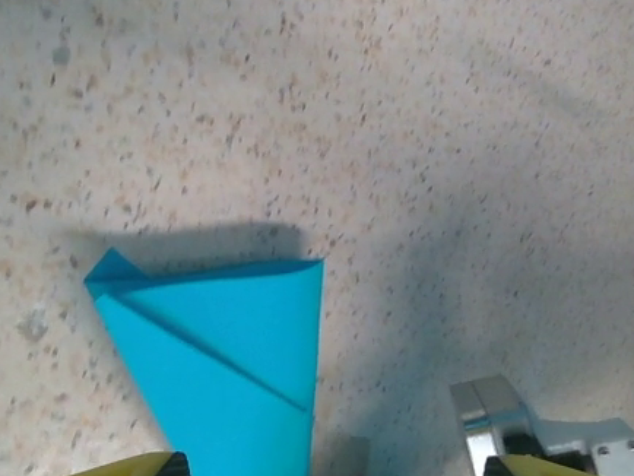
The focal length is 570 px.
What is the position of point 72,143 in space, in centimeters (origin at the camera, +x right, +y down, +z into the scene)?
(-6.6, -2.5, 15.5)

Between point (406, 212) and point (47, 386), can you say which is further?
point (406, 212)

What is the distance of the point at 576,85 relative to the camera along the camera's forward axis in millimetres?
339

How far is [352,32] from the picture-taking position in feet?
0.713

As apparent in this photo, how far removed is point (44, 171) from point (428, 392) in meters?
0.203

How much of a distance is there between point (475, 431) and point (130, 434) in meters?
0.115

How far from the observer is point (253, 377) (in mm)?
192

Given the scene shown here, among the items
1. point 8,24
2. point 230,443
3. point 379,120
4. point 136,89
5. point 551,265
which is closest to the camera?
point 8,24

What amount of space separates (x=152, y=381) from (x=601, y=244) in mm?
338

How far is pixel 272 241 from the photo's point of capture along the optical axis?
0.667 ft

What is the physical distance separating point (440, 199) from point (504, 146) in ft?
0.191

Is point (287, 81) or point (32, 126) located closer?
point (32, 126)

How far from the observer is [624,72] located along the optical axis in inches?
15.05

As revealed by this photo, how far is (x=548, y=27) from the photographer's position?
0.310 m

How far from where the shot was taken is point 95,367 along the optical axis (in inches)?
6.51

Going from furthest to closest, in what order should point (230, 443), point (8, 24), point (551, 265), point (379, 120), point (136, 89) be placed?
point (551, 265) → point (379, 120) → point (230, 443) → point (136, 89) → point (8, 24)

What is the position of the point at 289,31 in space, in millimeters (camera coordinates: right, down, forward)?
(-9, -70, 198)

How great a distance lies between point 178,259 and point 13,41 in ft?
0.240

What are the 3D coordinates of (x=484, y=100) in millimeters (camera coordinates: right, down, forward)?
(81, -67, 279)

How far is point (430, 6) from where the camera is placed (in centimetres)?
24.4

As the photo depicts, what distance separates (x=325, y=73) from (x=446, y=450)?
20.3 cm

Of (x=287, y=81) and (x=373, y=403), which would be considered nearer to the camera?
(x=287, y=81)

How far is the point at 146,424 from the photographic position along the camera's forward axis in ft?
0.583
